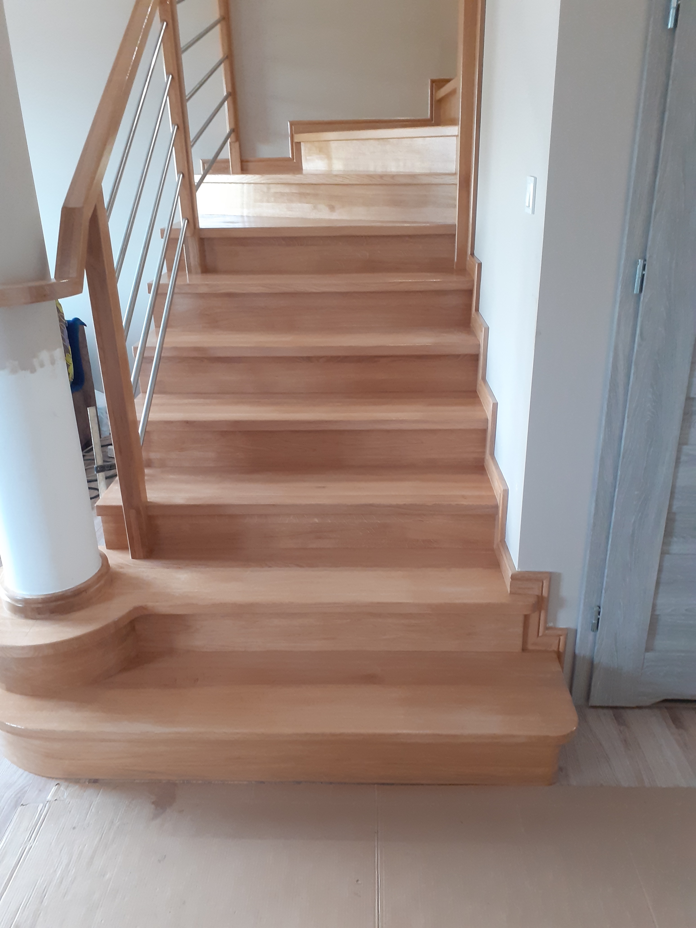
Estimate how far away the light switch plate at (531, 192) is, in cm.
178.6
